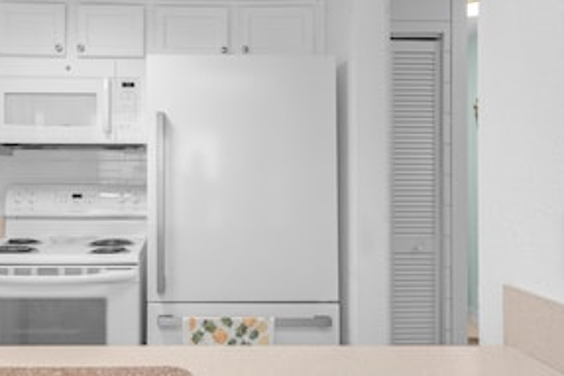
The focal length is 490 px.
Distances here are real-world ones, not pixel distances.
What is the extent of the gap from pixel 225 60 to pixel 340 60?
0.59 m

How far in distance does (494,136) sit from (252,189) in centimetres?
116

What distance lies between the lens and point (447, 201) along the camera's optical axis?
261cm

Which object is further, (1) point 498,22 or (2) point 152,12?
(2) point 152,12

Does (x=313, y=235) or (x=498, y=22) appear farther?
(x=313, y=235)

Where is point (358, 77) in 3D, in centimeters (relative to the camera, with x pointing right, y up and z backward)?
(30, 48, -221)

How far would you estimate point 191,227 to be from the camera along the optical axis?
6.89 feet

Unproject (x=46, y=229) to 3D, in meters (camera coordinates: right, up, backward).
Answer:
(-1.36, -0.24, -2.65)

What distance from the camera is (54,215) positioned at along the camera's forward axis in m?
2.65

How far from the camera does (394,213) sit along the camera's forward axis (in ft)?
8.49

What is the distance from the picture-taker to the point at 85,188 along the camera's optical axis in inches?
107

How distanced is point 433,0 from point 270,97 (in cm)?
98

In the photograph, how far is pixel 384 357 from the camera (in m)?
0.94

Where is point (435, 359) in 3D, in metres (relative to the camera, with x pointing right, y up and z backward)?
(0.25, -0.30, -0.95)

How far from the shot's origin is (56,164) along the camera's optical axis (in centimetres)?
268

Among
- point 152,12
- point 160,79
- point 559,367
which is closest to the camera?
point 559,367

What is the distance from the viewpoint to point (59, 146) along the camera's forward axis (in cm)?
263

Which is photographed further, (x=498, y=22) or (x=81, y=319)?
(x=81, y=319)

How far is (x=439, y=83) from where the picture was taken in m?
2.56

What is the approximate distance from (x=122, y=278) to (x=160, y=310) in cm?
21

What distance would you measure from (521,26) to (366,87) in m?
1.16

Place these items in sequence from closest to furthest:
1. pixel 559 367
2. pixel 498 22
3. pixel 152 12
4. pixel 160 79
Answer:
pixel 559 367 < pixel 498 22 < pixel 160 79 < pixel 152 12

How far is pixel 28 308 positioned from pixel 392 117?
6.13 feet
